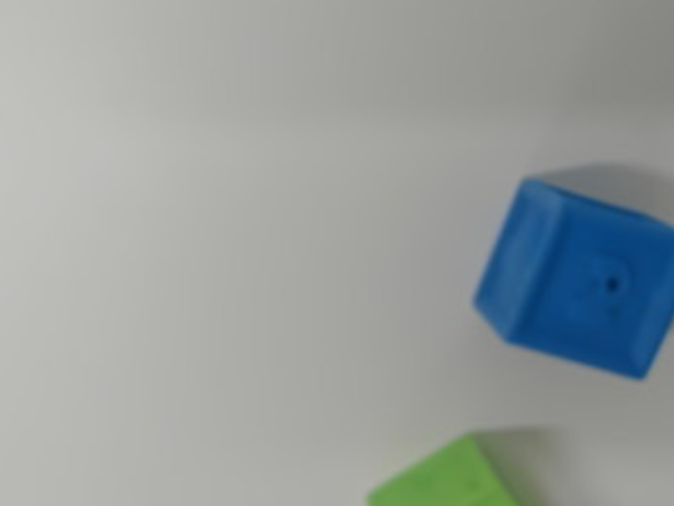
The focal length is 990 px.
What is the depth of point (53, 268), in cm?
41.1
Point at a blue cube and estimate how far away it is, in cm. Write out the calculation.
Location: (587, 278)
Edges: (497, 246), (673, 316)
Size in pixels = √((673 - 497)² + (316 - 246)²) = 189 px
Actual size ≈ 7.1 cm
Depth = focal length × actual size / size in pixels = 990 × 7.1 / 189 = 37.2 cm
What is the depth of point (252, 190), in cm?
39.9
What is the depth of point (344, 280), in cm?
40.9
